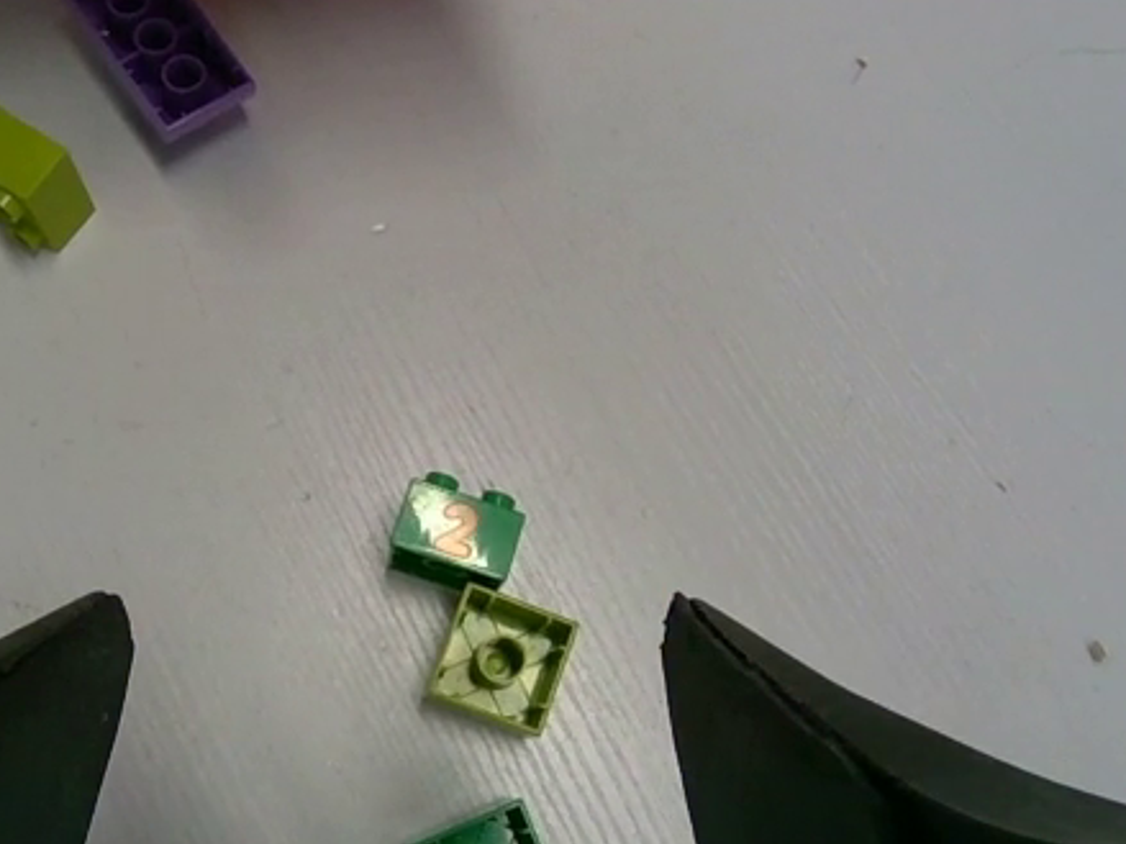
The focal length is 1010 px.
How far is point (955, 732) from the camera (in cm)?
28.7
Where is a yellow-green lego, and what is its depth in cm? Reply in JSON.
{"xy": [16, 175], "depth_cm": 27.9}
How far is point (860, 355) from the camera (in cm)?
31.6
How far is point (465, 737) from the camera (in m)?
0.28
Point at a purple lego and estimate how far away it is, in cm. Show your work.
Pixel: (165, 52)
Endpoints: (111, 71), (199, 9)
Span in the image = √((199 - 111)² + (71 - 9)²) = 108 px
True span ≈ 3.4 cm
Depth = focal length × true span / span in the image = 1010 × 3.4 / 108 = 31.8 cm
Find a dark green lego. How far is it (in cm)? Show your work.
Pixel: (455, 540)
Endpoints: (401, 515), (515, 553)
Span in the image = √((515 - 401)² + (553 - 515)²) = 120 px
True span ≈ 3.1 cm
Depth = focal length × true span / span in the image = 1010 × 3.1 / 120 = 26.1 cm
